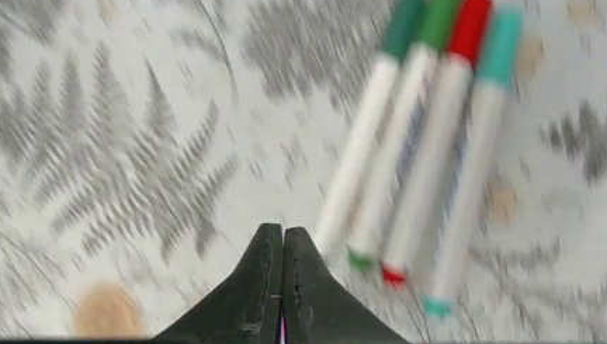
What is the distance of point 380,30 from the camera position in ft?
0.858

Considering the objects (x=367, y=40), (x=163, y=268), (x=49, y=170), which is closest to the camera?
(x=367, y=40)

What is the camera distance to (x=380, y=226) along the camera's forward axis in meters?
0.248

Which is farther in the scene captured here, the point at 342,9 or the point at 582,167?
the point at 342,9

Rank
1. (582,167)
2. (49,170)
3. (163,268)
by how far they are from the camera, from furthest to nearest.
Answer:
(49,170)
(163,268)
(582,167)

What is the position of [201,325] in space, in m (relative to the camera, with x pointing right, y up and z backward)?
(-0.015, -0.022, -0.086)

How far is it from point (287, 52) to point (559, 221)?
13.4 cm

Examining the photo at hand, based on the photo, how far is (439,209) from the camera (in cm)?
24.9

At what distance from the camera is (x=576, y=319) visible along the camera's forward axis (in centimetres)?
23.0

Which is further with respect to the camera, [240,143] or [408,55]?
[240,143]

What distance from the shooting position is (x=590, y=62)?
0.771 ft

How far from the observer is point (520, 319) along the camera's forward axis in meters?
0.236

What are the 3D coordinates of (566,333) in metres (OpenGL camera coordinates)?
(0.099, -0.061, -0.230)

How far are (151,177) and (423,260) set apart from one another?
0.134 m

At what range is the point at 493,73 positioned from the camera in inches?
9.30

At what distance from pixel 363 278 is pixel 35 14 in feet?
0.732

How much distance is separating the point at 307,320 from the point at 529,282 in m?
0.172

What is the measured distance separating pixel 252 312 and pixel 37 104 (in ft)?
0.881

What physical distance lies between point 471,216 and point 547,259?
0.105 ft

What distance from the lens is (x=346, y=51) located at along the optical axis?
0.266 meters

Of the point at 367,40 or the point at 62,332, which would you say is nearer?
the point at 367,40

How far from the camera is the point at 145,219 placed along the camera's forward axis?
0.952ft

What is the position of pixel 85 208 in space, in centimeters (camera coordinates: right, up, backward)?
(-11.0, -1.8, -30.2)
